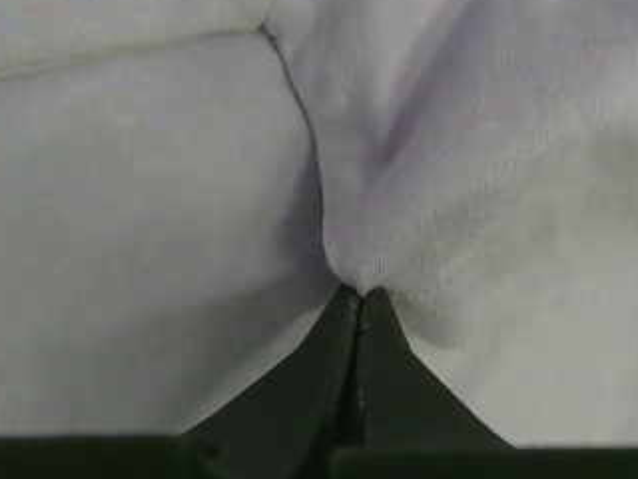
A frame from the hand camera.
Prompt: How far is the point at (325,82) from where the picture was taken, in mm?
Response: 148 millimetres

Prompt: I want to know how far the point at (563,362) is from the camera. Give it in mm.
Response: 192 millimetres

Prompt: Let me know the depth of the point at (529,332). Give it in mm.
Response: 185 millimetres

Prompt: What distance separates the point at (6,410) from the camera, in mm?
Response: 150 millimetres

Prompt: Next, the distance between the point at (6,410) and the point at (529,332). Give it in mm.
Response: 113 millimetres

